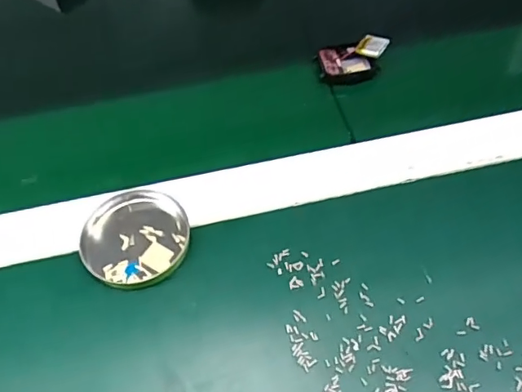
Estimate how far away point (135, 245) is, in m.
0.333
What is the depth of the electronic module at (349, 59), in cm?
42.8
